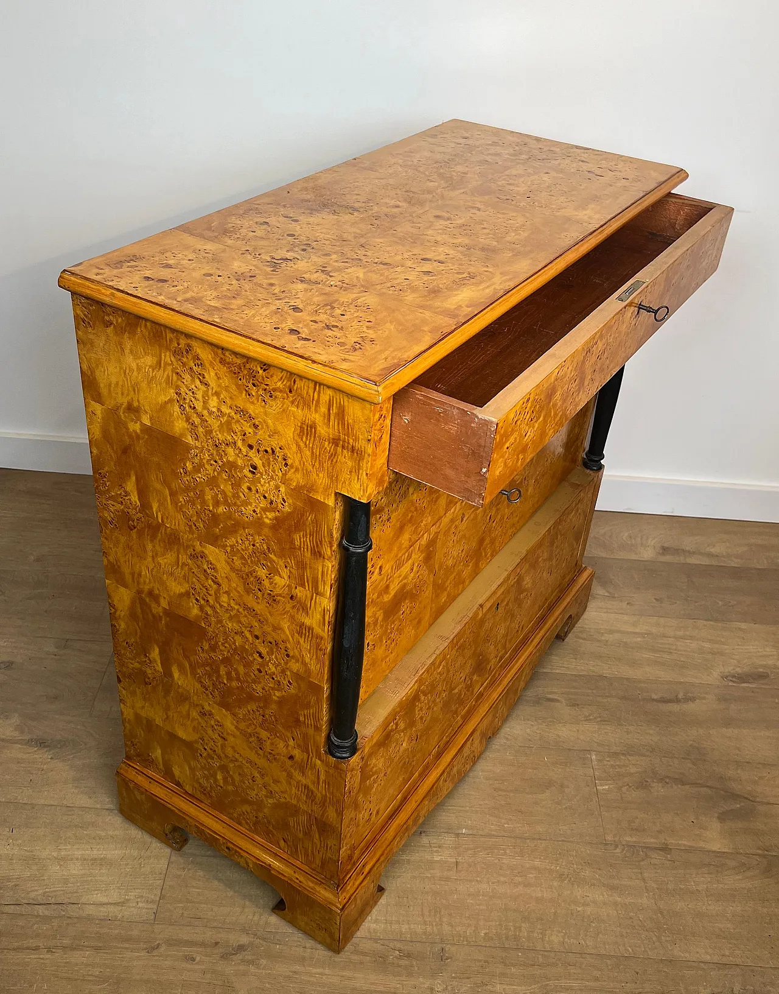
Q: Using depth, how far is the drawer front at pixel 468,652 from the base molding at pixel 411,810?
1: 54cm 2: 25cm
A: 2
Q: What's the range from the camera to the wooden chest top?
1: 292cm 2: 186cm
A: 2
